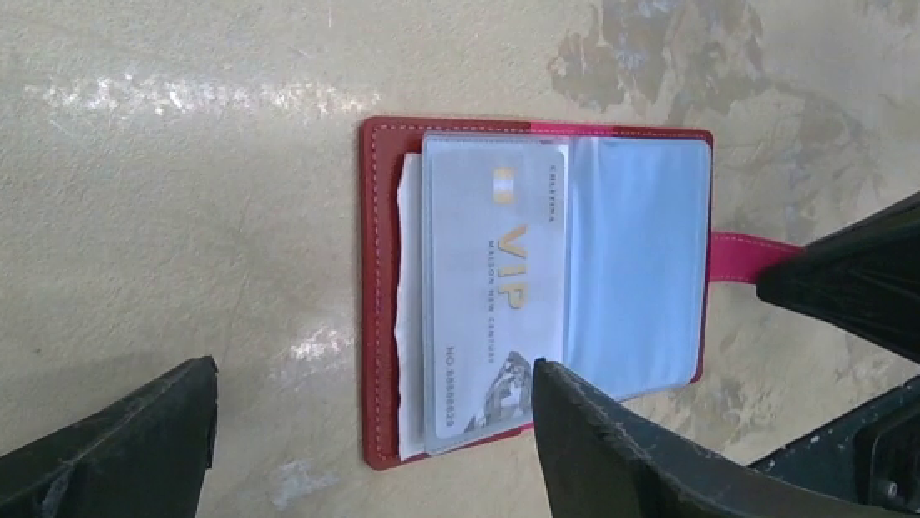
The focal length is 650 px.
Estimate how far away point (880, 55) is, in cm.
33.7
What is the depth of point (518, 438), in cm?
22.9
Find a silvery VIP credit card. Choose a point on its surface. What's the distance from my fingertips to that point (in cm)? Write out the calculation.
Where the fingertips would meet: pixel (371, 373), depth ~ 14.8 cm
Silvery VIP credit card: pixel (495, 192), depth ~ 19.7 cm
Ahead = object depth - fingertip depth = 19.7 - 14.8 = 4.9 cm
Right of the fingertips ~ 3.4 cm
Down from the fingertips ~ -4.6 cm
Straight-line distance = sqrt(ahead**2 + right**2 + down**2) = sqrt(4.9**2 + 3.4**2 + (-4.6)**2) = 7.5 cm
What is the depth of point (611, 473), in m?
0.093
